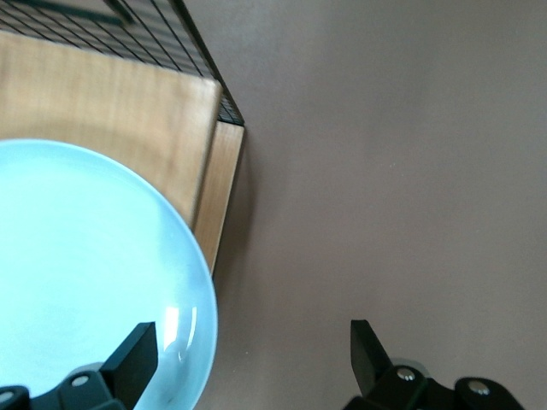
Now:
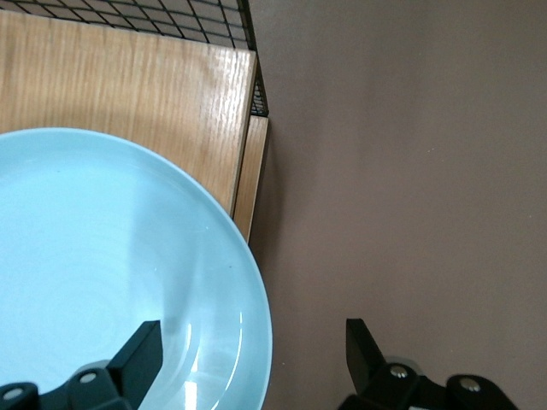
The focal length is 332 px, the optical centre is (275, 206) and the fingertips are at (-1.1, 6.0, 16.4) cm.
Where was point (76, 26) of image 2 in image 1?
[64, 49]
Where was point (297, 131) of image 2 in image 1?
[271, 140]
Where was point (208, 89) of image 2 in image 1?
[177, 111]
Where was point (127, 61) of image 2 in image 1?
[107, 82]
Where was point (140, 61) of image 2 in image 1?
[118, 82]
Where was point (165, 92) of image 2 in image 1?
[139, 111]
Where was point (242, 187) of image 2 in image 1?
[212, 192]
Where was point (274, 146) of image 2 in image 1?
[249, 153]
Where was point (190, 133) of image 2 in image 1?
[159, 148]
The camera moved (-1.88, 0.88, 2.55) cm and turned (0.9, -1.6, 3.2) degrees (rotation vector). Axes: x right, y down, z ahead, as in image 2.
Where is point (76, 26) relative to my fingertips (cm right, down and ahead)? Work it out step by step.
In image 1: (64, 49)
Lens distortion: small
Corrected for the turn = (64, 49) rotated by (-0.9, 1.6, -3.2) degrees = (70, 69)
Parallax in y = 69 − 26 = 43 px
Pixels from centre = 69 − 206 = -137 px
Depth = (focal length × move down − pixels from centre × move ahead) / parallax = (332 × 0.88 − (-137) × 2.55) / 43 = (292.16 − (-349.35)) / 43 = 641.51 / 43 = 14.9 cm
Right of the camera ≈ -9.1 cm
Down from the camera ≈ -8.2 cm
Offset = (right, down, depth) − fingertips = (-9.1, -8.2, 14.9) − (-1.1, 6.0, 16.4) = (-8.0, -14.2, -1.5) cm
Between the fingers? no
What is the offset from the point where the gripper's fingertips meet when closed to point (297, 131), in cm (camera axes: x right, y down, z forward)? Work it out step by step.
In image 1: (271, 140)
Lens distortion: small
Corrected for the turn = (271, 140) rotated by (-0.9, 1.6, -3.2) degrees = (277, 145)
Parallax in x = 277 − 297 = -20 px
Pixels from centre = 277 − 275 = 2 px
Depth = (focal length × move right − pixels from centre × move ahead) / parallax = (332 × (-1.88) − 2 × 2.55) / (-20) = (-624.16 − 5.1) / (-20) = -629.26 / (-20) = 31.5 cm
Right of the camera = (x − centre x) × depth / focal length = (297 − 275) × 31.5 / 332 = 2.1 cm
Down from the camera = (y − centre y) × depth / focal length = (131 − 206) × 31.5 / 332 = -7.1 cm
Offset = (right, down, depth) − fingertips = (2.1, -7.1, 31.5) − (-1.1, 6.0, 16.4) = (3.2, -13.1, 15.1) cm
Between the fingers? no
